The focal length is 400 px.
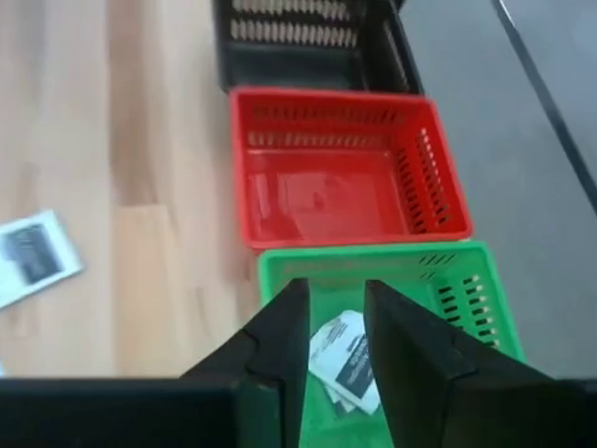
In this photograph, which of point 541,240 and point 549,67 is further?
point 549,67

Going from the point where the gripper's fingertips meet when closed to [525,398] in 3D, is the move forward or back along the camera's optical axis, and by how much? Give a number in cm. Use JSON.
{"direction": "back", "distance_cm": 6.7}

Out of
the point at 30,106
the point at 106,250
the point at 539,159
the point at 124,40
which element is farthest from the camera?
the point at 539,159

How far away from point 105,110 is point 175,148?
0.060 meters

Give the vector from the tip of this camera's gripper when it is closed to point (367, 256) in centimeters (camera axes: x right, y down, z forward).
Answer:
(3.1, 0.1, 13.8)

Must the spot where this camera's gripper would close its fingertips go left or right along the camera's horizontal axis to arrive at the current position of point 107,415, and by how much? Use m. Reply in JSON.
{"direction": "left", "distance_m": 0.028}

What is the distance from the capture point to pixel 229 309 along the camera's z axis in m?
0.267

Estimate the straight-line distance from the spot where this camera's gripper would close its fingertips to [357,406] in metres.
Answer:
0.172

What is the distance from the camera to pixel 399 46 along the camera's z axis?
332 millimetres

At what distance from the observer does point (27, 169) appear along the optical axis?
0.271m

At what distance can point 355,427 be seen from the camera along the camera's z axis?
0.823ft

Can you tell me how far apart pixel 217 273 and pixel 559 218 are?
5.368ft

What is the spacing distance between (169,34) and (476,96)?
1.639 metres

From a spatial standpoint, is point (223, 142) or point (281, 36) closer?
point (223, 142)

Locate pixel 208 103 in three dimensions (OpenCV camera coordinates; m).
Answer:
(-0.072, -0.096, 0.325)

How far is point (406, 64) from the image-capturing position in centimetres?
32.6

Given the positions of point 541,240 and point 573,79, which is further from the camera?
point 573,79

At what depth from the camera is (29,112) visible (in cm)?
28.7

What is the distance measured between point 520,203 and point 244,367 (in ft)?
5.528

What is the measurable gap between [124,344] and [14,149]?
15.5cm

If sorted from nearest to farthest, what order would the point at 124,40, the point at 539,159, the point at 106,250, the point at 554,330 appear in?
1. the point at 106,250
2. the point at 124,40
3. the point at 554,330
4. the point at 539,159

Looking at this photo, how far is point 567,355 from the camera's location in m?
1.308

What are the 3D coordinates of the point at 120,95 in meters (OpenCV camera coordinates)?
(-0.137, -0.099, 0.309)

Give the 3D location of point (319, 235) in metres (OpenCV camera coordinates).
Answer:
(0.015, 0.009, 0.300)

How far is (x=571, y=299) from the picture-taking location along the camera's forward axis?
139.9cm

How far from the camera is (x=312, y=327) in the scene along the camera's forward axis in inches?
10.71

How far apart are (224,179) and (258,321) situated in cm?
23.5
